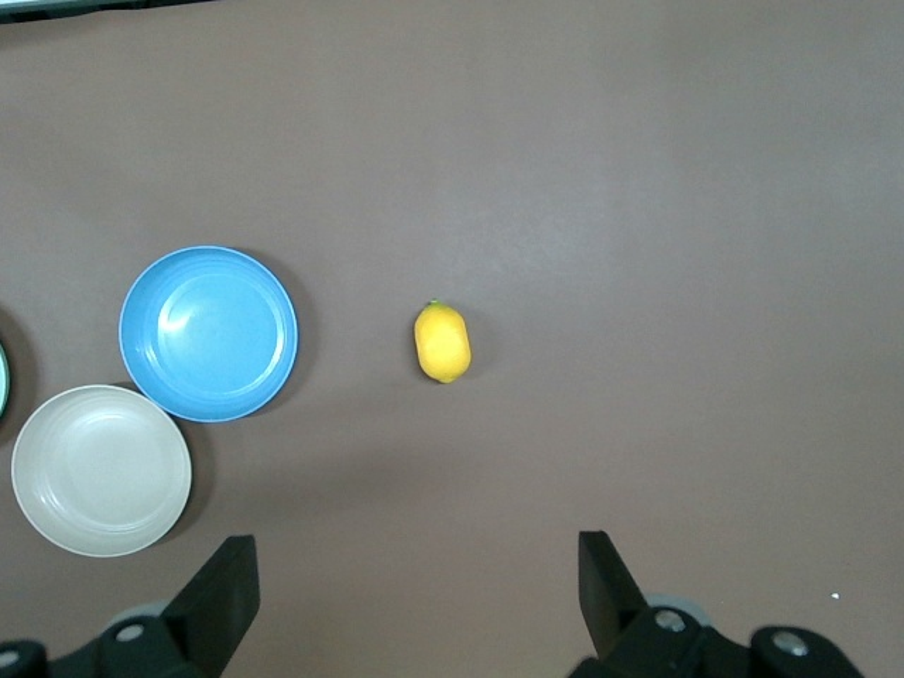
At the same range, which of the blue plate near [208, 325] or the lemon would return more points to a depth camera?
the blue plate

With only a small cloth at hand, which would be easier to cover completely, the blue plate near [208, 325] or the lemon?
the lemon

